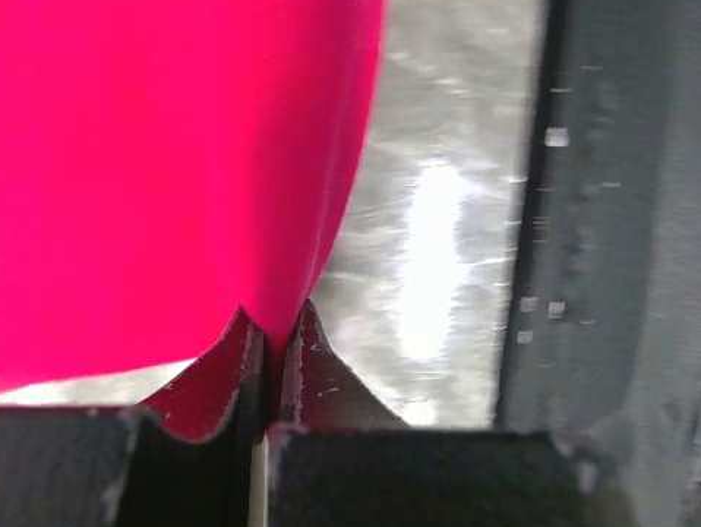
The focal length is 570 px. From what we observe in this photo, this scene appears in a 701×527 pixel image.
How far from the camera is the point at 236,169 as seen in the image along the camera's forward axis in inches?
6.06

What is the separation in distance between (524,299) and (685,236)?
0.166ft

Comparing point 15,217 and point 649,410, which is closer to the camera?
point 15,217

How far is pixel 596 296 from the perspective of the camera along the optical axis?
0.607ft

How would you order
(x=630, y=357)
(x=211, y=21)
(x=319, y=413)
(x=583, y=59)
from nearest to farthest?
(x=319, y=413), (x=211, y=21), (x=583, y=59), (x=630, y=357)

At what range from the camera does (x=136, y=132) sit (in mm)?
157

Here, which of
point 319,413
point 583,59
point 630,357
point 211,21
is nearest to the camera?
point 319,413

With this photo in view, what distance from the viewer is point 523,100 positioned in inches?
6.67

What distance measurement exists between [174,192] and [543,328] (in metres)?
0.122

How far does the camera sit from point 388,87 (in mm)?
166

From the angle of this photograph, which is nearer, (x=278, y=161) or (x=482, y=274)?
(x=278, y=161)

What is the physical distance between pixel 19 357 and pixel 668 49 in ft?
0.713

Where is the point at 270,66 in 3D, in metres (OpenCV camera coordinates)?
(-0.021, -0.051, 0.145)

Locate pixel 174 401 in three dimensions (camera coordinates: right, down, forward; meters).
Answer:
(-0.025, 0.020, 0.080)

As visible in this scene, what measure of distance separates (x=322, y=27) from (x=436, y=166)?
0.054 meters

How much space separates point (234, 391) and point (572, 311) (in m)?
0.133

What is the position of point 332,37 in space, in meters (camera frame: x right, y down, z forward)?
(-0.005, -0.058, 0.146)

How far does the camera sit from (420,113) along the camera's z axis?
169 mm

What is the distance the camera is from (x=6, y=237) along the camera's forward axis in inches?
6.45

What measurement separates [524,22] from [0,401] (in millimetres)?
204

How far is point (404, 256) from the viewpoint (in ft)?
0.594

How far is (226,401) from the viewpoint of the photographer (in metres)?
0.081
